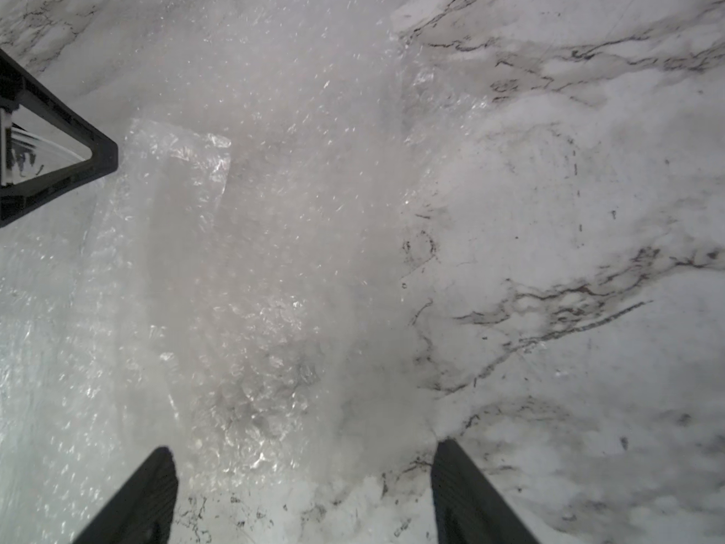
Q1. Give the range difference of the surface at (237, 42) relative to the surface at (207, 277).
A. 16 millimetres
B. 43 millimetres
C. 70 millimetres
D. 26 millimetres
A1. B

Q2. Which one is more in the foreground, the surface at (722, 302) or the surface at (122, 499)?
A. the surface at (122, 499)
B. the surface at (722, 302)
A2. A

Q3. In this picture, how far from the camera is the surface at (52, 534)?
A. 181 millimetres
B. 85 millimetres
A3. A

